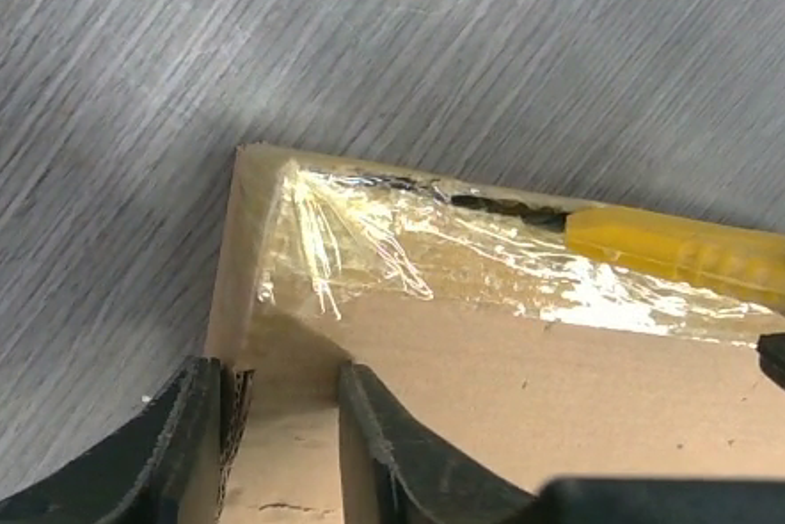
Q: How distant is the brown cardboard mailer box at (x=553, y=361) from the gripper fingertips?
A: 0.066 m
